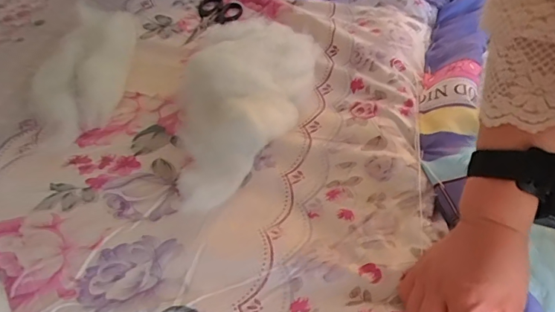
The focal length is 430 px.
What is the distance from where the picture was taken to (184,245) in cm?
40.4

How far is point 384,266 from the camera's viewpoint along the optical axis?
39.1cm

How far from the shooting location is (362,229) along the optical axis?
1.411ft

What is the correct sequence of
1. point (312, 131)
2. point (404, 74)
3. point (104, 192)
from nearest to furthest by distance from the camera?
point (104, 192) → point (312, 131) → point (404, 74)

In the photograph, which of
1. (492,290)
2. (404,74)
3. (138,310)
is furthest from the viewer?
(404,74)

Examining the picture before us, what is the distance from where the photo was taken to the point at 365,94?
0.552 meters

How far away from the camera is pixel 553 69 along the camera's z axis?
329mm

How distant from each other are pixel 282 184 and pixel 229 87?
4.68 inches

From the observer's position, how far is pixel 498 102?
355 millimetres

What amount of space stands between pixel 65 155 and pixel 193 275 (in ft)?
0.674

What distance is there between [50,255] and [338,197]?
28.2 centimetres

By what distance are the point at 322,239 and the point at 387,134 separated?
0.151 meters

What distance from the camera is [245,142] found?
0.449 metres

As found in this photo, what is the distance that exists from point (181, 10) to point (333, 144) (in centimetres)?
34.6

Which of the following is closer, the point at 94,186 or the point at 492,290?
the point at 492,290

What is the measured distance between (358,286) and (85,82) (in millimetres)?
386

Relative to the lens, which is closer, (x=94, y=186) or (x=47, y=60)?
(x=94, y=186)

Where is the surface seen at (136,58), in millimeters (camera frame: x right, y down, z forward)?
(-185, -128, 569)

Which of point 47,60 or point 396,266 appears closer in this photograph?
point 396,266

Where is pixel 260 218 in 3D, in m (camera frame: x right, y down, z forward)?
(-0.017, 0.063, 0.432)

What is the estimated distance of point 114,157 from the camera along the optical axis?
473mm

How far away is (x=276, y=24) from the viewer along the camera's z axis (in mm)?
578

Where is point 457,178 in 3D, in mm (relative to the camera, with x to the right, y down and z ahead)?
(183, 23, 441)
